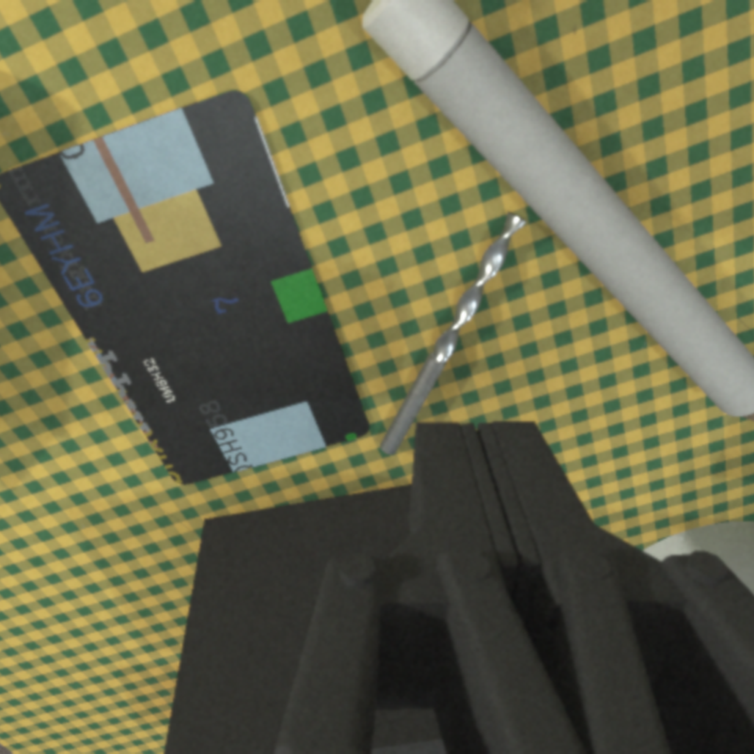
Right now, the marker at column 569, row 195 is 2.2in from the gripper tips.
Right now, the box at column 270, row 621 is 2.3in from the gripper tips.
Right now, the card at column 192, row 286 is 2.7in from the gripper tips.
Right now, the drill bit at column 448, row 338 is 1.4in from the gripper tips.
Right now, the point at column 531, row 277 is 1.9in from the gripper tips.
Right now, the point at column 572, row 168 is 2.3in from the gripper tips.
